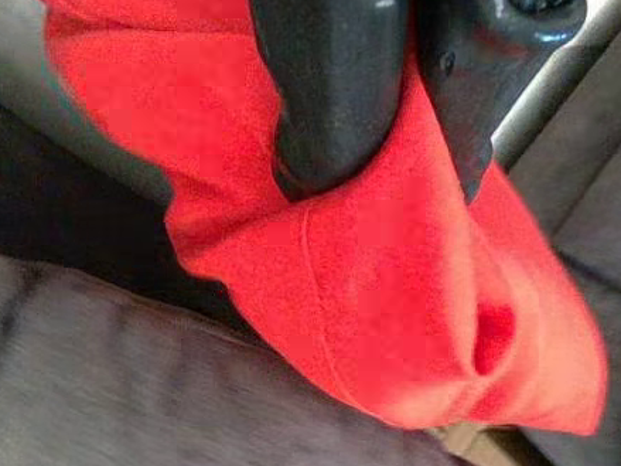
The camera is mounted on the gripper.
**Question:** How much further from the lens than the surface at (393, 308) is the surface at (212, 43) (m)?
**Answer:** 0.03m.

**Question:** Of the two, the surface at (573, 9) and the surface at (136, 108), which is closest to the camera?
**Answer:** The surface at (573, 9).

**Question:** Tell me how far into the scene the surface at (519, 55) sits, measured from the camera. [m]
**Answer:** 0.06m.

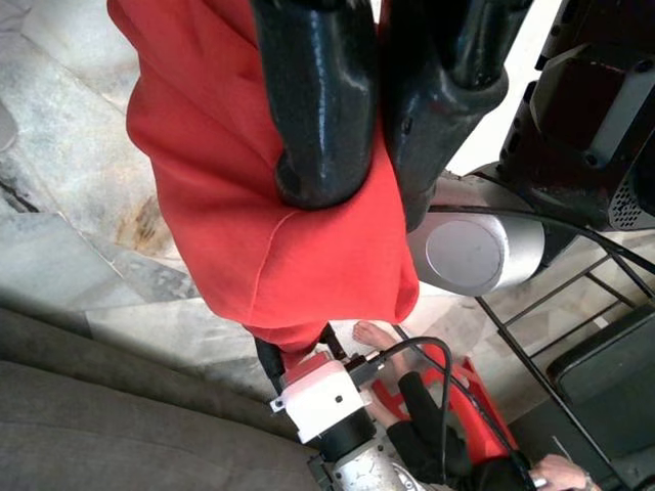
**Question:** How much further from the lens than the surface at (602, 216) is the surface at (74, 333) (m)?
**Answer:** 0.70m.

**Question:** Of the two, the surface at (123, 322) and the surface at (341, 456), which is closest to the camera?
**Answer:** The surface at (341, 456).

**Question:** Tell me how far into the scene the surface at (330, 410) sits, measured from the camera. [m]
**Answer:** 0.27m.

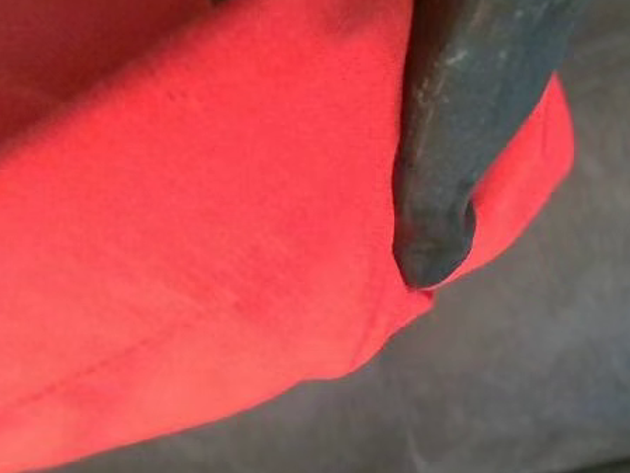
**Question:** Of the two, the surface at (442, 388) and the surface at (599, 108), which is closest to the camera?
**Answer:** The surface at (599, 108).

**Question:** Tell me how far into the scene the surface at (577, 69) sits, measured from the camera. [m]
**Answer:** 0.42m.

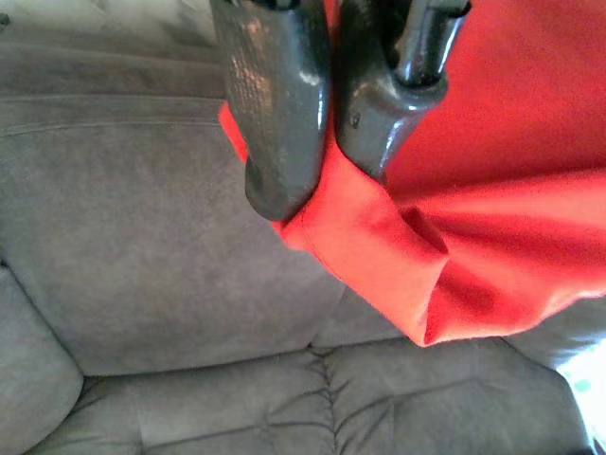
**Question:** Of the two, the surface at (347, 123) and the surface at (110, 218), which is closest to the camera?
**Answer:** The surface at (347, 123).

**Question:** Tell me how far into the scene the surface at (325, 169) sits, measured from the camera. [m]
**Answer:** 0.07m.

